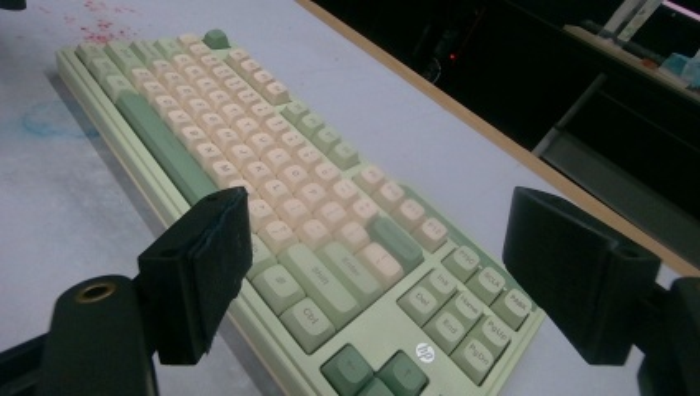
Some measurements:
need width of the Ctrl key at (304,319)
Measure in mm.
17 mm
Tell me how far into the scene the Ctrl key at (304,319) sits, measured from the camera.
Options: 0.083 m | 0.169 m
0.169 m
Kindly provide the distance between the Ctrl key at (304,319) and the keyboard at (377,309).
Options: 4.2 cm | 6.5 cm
4.2 cm
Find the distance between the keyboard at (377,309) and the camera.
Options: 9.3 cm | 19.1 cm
19.1 cm
